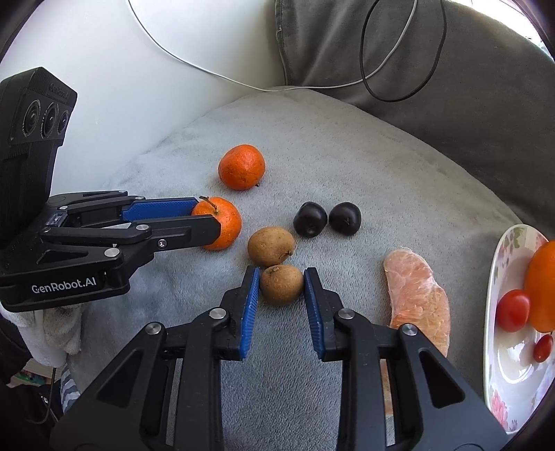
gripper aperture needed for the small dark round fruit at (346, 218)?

23 millimeters

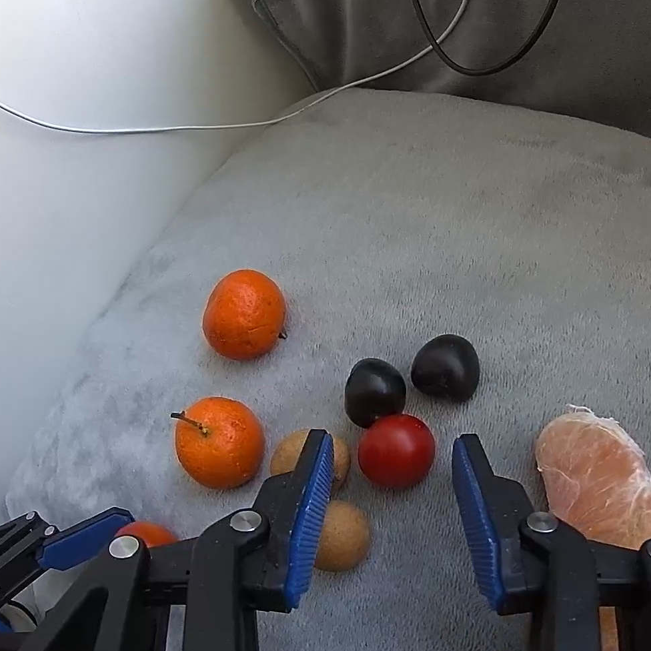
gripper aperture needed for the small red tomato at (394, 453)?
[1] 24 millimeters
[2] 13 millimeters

[1] 24 millimeters

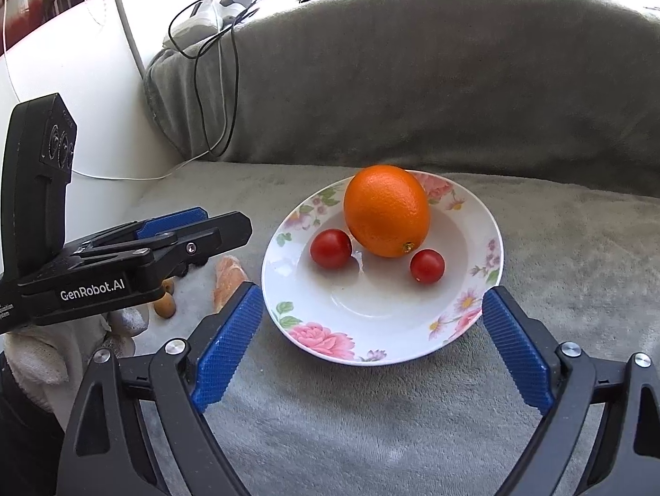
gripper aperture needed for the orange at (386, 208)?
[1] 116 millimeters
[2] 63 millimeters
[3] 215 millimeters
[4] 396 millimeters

[2] 63 millimeters

